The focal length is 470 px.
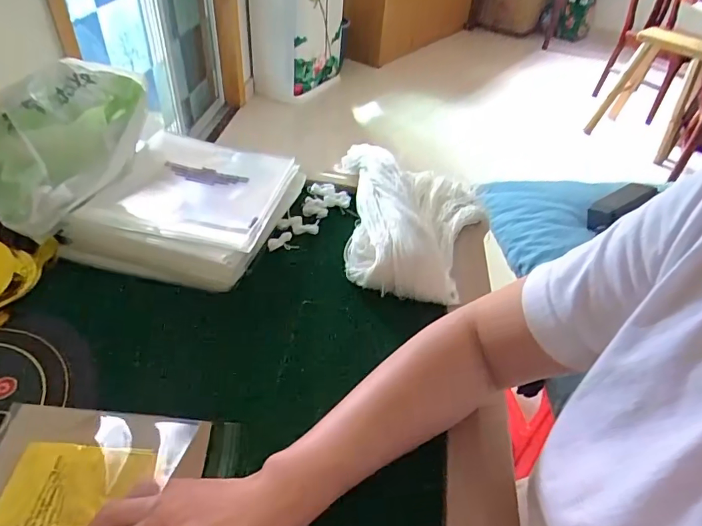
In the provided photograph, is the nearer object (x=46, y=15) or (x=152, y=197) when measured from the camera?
(x=152, y=197)

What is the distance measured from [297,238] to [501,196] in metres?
0.623

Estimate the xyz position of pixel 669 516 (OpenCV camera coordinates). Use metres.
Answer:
(0.151, 0.120, 0.220)

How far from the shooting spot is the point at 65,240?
1.781 feet

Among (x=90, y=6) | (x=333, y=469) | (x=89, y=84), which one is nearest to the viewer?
(x=333, y=469)

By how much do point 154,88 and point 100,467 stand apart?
6.802 ft

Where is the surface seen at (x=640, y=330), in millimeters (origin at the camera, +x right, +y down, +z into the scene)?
(165, 39, 265)

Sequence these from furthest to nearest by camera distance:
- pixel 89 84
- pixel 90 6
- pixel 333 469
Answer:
pixel 90 6
pixel 89 84
pixel 333 469

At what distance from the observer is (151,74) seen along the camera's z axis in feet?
6.690

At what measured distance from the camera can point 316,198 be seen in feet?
2.169

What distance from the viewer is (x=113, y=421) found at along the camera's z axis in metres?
0.378

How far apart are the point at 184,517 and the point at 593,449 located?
26.4cm

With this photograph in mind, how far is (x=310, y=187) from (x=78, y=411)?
0.403m

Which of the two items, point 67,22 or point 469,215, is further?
point 67,22

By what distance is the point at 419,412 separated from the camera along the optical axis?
359 mm

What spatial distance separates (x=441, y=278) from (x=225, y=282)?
9.48 inches

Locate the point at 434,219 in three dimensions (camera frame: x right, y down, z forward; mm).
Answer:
(110, -58, 613)

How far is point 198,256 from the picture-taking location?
1.687 ft

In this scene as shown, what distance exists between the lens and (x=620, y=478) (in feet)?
0.829

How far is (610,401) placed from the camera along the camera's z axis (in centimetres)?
27.8

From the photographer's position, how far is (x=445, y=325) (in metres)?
0.397

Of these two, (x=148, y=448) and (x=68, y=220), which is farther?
(x=68, y=220)

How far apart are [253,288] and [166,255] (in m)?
0.103
